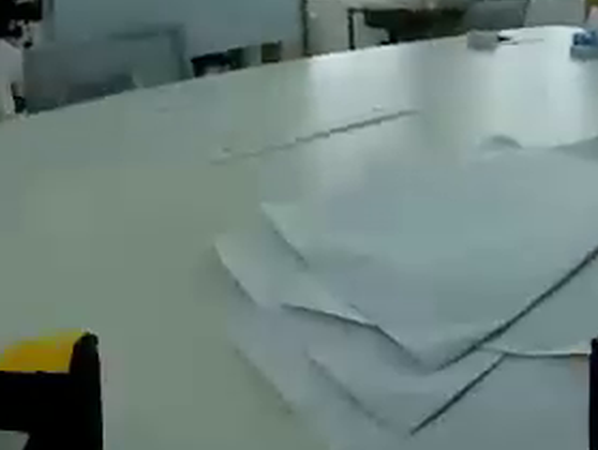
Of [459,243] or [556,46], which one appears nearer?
[459,243]

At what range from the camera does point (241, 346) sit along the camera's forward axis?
248mm

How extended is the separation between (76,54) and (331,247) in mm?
978

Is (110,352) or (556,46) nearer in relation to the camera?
(110,352)

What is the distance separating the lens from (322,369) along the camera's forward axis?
0.226 meters

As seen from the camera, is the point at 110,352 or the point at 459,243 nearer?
the point at 110,352

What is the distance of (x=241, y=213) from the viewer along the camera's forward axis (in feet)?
1.295

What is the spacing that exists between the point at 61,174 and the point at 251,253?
0.331 meters

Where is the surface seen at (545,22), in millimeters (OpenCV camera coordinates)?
(1462, -1146, 2187)

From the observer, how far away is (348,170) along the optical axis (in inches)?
17.90

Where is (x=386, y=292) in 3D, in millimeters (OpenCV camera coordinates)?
(53, 43, 275)

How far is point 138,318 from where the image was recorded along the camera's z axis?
0.273 m

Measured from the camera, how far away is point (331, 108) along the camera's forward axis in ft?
2.210

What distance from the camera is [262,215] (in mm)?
388

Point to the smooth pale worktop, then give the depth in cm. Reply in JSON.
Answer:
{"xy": [39, 238], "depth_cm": 36.9}

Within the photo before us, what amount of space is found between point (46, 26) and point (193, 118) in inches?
28.07

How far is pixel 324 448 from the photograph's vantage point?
18.3 centimetres

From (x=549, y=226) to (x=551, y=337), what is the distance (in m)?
0.124
